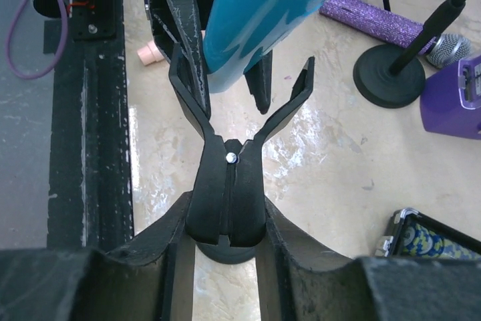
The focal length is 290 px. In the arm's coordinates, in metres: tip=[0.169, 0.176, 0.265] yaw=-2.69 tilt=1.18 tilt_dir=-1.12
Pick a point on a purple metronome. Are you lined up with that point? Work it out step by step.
Purple metronome: pixel (464, 93)
Going straight down, the gripper lands at: (225, 215)
Gap right in the picture ≈ 0.322 m
Gap up in the picture ≈ 0.197 m
Picture right, in the arm's axes = (cos(yaw), sin(yaw)) = (cos(-2.69), sin(-2.69)) = (-0.900, -0.436)
Picture up, in the arm's axes = (-sin(yaw), cos(yaw)) = (0.436, -0.900)
Move = gap right × picture right + gap up × picture up = 0.322 × (-0.900, -0.436) + 0.197 × (0.436, -0.900) = (-0.204, -0.318) m
New position = tip + move = (0.169, 0.176) + (-0.204, -0.318) = (-0.035, -0.142) m
Distance to move = √((-0.204)² + (-0.318)²) = 0.378 m
Lined up (within 0.02 m)? 0.378 ≥ 0.02, so no
